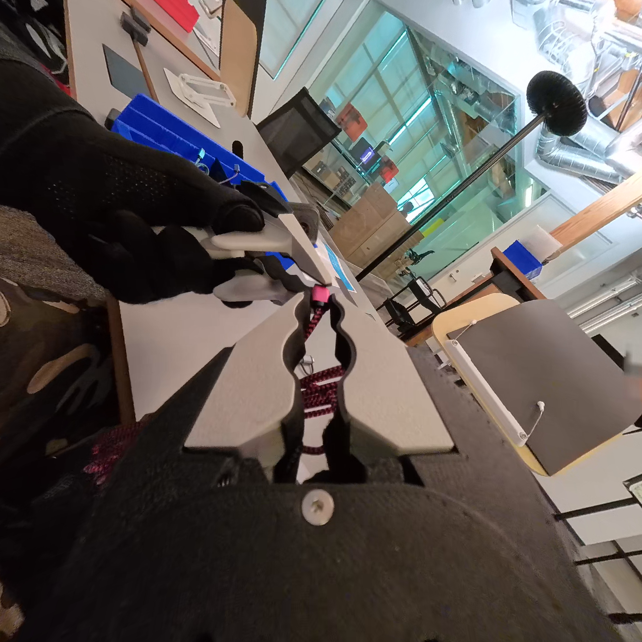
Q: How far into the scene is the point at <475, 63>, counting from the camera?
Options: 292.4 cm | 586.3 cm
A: 292.4 cm
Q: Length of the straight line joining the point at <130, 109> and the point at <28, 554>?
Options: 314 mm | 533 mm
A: 533 mm
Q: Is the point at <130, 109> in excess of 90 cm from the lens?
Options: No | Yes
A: No
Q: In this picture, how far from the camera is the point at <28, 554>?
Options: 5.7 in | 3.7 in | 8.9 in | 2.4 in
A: 8.9 in
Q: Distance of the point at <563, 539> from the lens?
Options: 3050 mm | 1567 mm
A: 3050 mm
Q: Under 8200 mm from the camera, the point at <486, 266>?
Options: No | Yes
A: Yes
